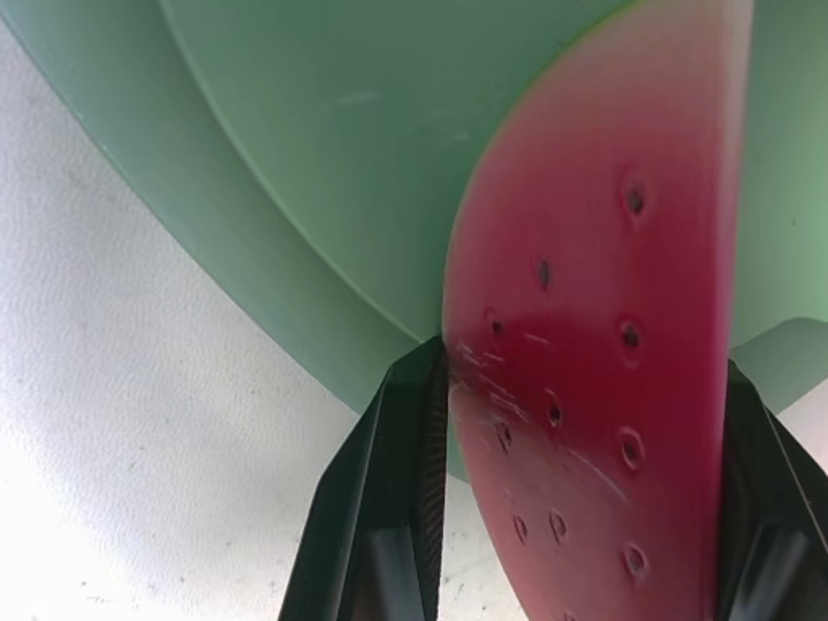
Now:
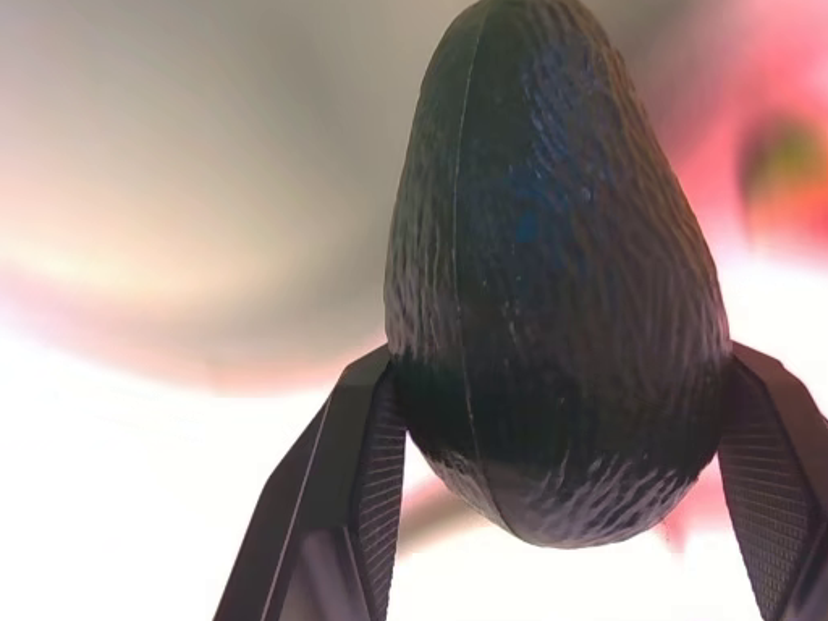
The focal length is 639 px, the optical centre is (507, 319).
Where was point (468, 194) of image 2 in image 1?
moved
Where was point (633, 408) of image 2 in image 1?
moved
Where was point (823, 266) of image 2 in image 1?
out of view
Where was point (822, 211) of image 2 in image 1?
out of view
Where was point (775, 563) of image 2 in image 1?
on the gripper
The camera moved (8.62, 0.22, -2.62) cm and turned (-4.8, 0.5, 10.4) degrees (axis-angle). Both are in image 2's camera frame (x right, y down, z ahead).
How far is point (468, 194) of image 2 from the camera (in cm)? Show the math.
Match in image 1: it moved, so can't triangulate
Depth by eye ≈ 9.8 cm
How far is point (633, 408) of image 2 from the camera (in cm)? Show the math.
Match in image 1: it moved, so can't triangulate
Depth by eye ≈ 10.1 cm
